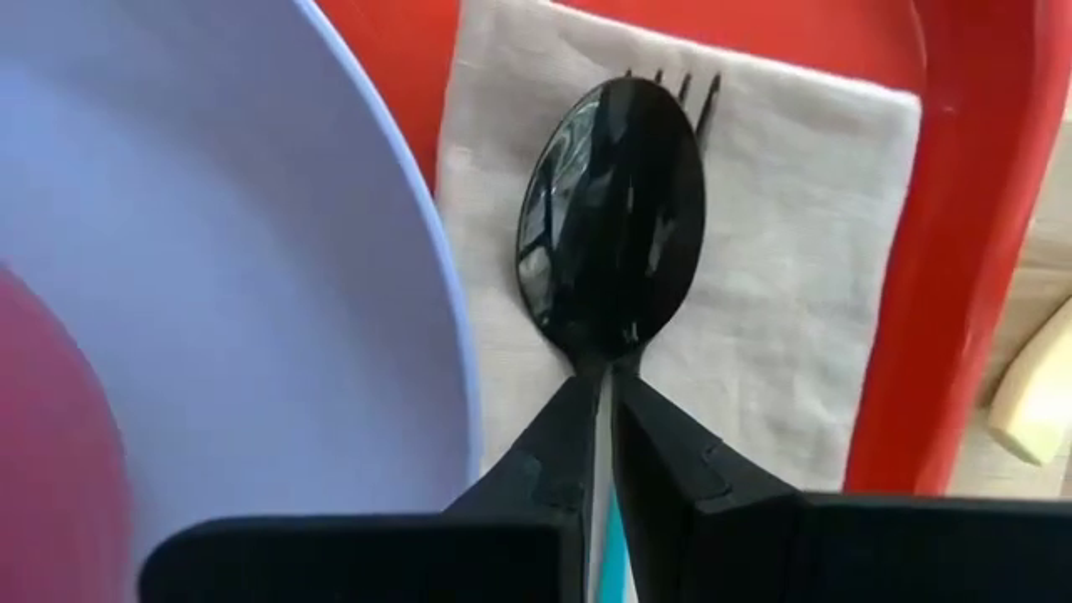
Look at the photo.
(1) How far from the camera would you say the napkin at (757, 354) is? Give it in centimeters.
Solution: ~14.9 centimeters
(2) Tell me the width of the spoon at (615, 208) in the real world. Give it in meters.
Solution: ~0.041 meters
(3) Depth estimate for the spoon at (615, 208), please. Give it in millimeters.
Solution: ~118 millimeters
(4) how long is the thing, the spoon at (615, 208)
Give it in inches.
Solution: ~2.5 inches
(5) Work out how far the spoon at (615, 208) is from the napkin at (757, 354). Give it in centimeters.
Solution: ~6.4 centimeters
